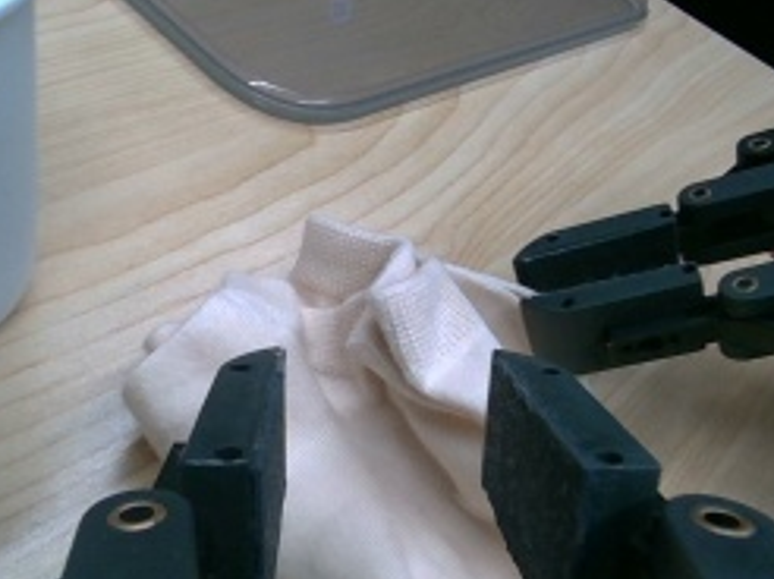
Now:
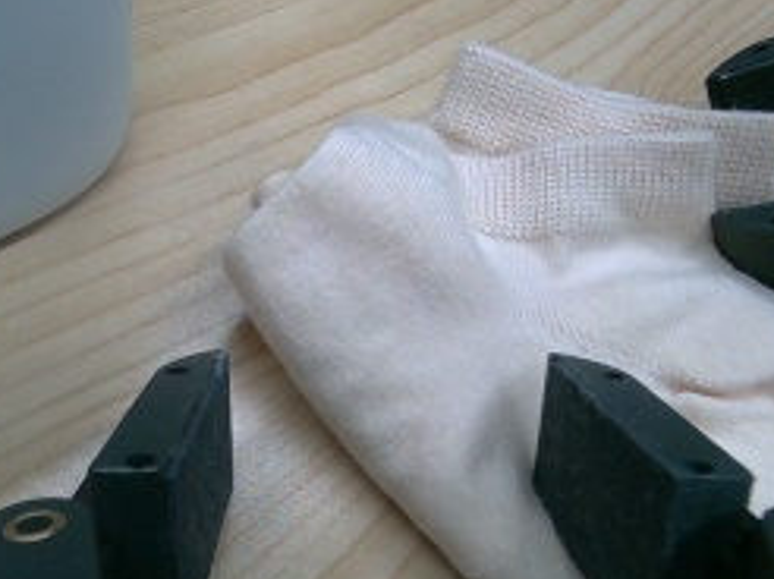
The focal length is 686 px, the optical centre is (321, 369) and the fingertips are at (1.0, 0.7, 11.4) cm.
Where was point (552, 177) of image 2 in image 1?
[373, 322]
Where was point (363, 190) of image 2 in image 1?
[234, 339]
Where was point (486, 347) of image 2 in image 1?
[327, 457]
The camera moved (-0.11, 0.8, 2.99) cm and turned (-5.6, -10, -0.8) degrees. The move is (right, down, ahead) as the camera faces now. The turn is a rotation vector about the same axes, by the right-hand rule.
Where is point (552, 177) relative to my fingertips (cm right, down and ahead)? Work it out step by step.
Same point in image 1: (373, 322)
Lens distortion: small
Corrected for the turn = (373, 322) rotated by (5.6, 10, 0.8) degrees = (499, 253)
Parallax in y = 253 - 177 = 76 px
Pixels from centre = 253 - 369 = -116 px
Depth = (focal length × move down - pixels from centre × move ahead) / parallax = (686 × 0.8 - (-116) × 2.99) / 76 = (548.8 - (-346.84)) / 76 = 895.64 / 76 = 11.8 cm
Right of the camera = (x - centre x) × depth / focal length = (552 - 321) × 11.8 / 686 = 4.0 cm
Down from the camera = (y - centre y) × depth / focal length = (177 - 369) × 11.8 / 686 = -3.3 cm
From the fingertips = (right, down, depth) - fingertips = (4.0, -3.3, 11.8) - (1.0, 0.7, 11.4) = (3.0, -4.0, 0.4) cm
Between the fingers? no
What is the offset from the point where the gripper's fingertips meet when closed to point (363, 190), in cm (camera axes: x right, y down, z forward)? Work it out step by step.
Same point in image 1: (234, 339)
Lens distortion: small
Corrected for the turn = (234, 339) rotated by (5.6, 10, 0.8) degrees = (355, 271)
Parallax in y = 271 - 190 = 81 px
Pixels from centre = 271 - 369 = -98 px
Depth = (focal length × move down - pixels from centre × move ahead) / parallax = (686 × 0.8 - (-98) × 2.99) / 81 = (548.8 - (-293.02)) / 81 = 841.82 / 81 = 10.4 cm
Right of the camera = (x - centre x) × depth / focal length = (363 - 321) × 10.4 / 686 = 0.6 cm
Down from the camera = (y - centre y) × depth / focal length = (190 - 369) × 10.4 / 686 = -2.7 cm
From the fingertips = (right, down, depth) - fingertips = (0.6, -2.7, 10.4) - (1.0, 0.7, 11.4) = (-0.4, -3.4, -1.0) cm
Between the fingers? no
